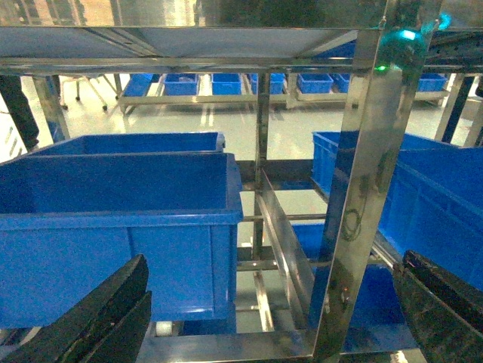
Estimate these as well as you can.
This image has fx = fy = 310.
the blue box at (47, 228) approach depth from the gripper tips	8.7in.
the blue box at (47, 228) side-to-side offset from the jaws	Left: 10.0in.
